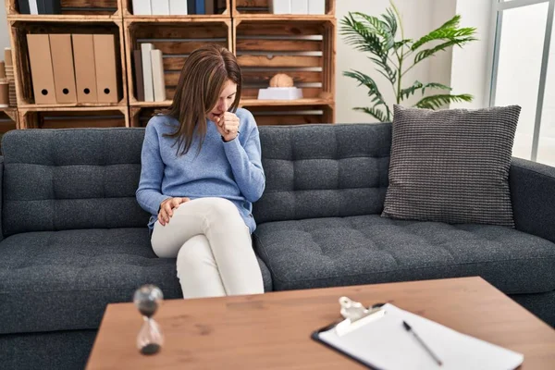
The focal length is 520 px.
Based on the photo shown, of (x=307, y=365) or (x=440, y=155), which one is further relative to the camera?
(x=440, y=155)

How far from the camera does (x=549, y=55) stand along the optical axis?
2.67m

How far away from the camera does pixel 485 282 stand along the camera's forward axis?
1223 mm

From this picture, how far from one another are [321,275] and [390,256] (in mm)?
239

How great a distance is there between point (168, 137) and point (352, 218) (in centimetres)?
77

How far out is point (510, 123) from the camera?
1933 millimetres

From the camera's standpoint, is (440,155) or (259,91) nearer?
(440,155)

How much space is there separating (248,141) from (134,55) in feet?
4.32

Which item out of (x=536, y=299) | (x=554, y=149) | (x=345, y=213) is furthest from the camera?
(x=554, y=149)

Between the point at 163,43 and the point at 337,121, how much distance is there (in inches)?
46.8

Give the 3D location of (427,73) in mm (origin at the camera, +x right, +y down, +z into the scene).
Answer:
(991, -735, 3455)

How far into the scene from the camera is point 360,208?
82.4 inches

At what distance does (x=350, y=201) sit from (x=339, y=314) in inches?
41.4

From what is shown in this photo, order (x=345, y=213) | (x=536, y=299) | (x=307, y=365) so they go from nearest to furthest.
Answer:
(x=307, y=365), (x=536, y=299), (x=345, y=213)

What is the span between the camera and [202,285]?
1.35m

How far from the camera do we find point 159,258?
5.43 ft

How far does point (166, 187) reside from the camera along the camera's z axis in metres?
1.78

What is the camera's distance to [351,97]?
3408 millimetres

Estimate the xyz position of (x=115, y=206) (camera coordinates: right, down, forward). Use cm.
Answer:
(-60, 8, 194)

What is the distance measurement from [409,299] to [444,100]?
6.93ft

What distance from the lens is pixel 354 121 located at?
344 cm

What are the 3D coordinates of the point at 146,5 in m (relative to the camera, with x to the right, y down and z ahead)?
(-0.69, -0.95, 2.76)
